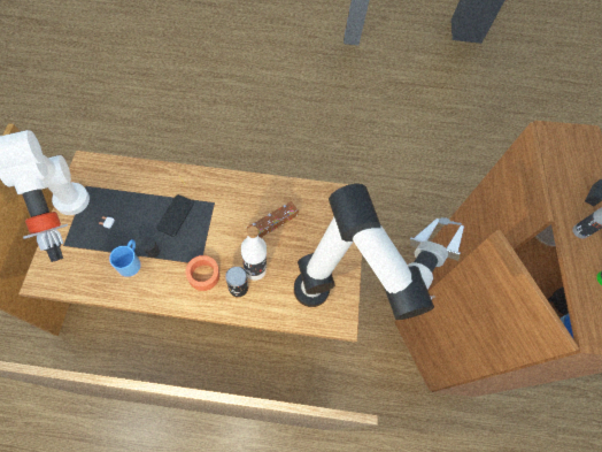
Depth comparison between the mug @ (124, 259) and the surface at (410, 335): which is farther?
The surface at (410, 335) is the farther one.
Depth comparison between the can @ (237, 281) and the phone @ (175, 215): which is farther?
The phone is the farther one.
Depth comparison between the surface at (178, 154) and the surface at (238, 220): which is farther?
The surface at (178, 154) is the farther one.
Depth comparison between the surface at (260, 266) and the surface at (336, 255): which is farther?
The surface at (260, 266) is the farther one.
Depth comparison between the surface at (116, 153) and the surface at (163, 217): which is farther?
The surface at (116, 153) is the farther one.
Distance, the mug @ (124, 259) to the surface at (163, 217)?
It comes to 0.19 meters.
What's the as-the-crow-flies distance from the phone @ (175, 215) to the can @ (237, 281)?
Just about 0.38 meters.
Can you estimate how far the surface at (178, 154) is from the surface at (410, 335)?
About 1.60 meters.
